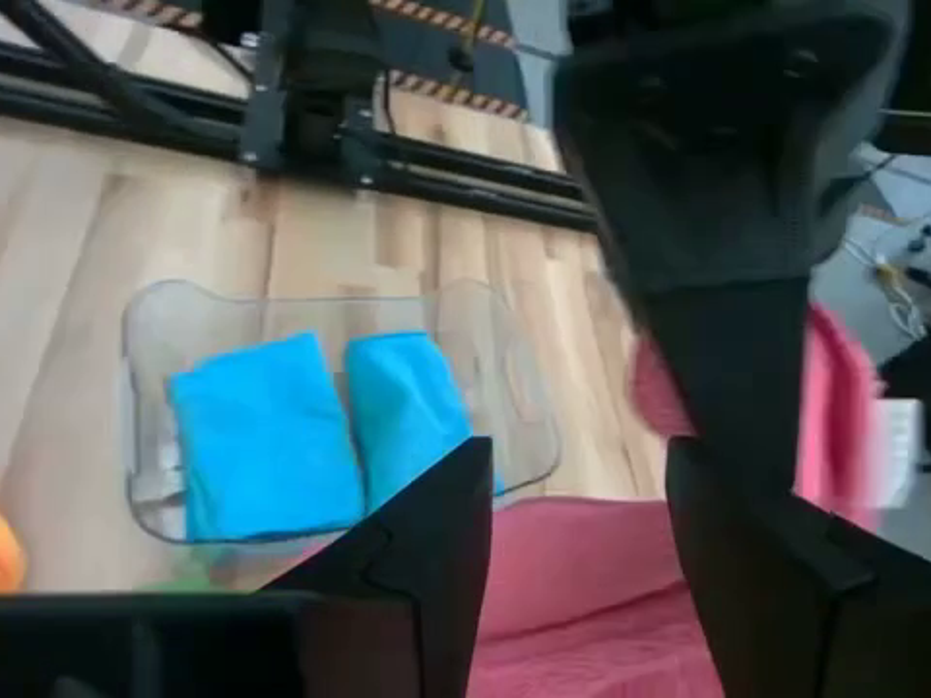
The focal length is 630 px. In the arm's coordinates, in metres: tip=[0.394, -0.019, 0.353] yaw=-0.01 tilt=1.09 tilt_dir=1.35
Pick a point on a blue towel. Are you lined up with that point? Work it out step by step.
Blue towel: pixel (274, 483)
Where the gripper would land if lowered vertically: below the image
Offset right in the image ≈ -0.064 m
Offset up in the image ≈ 0.135 m
Image right, in the arm's axes = (cos(yaw), sin(yaw)) = (cos(-0.01), sin(-0.01)) = (1.000, -0.010)
Image up, in the arm's axes = (-sin(yaw), cos(yaw)) = (0.010, 1.000)
Move = offset right × image right + offset up × image up = -0.064 × (1.000, -0.010) + 0.135 × (0.010, 1.000) = (-0.063, 0.136) m
New position = tip + move = (0.394, -0.019) + (-0.063, 0.136) = (0.331, 0.117) m
Distance to move = √((-0.063)² + 0.136²) = 0.150 m
Lined up (within 0.02 m)? 0.150 ≥ 0.02, so no
